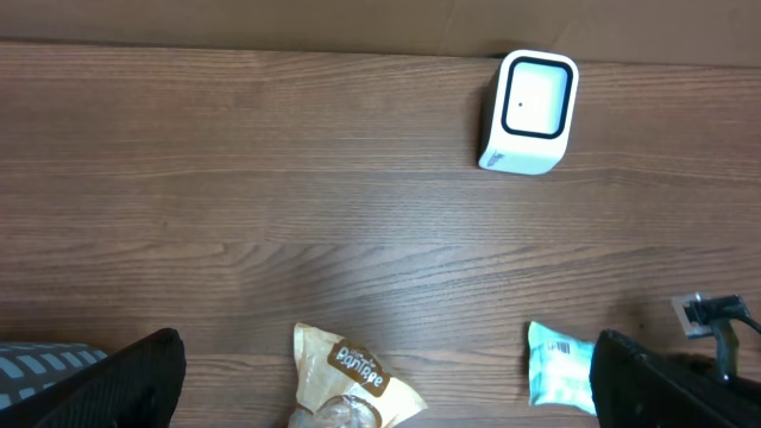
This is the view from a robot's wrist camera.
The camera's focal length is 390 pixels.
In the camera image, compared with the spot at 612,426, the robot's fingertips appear higher.
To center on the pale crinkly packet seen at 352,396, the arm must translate left.
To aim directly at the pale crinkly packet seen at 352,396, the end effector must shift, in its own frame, down.
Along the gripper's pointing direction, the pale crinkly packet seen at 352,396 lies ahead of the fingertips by 0.193 meters.
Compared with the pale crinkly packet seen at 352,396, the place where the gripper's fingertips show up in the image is higher.
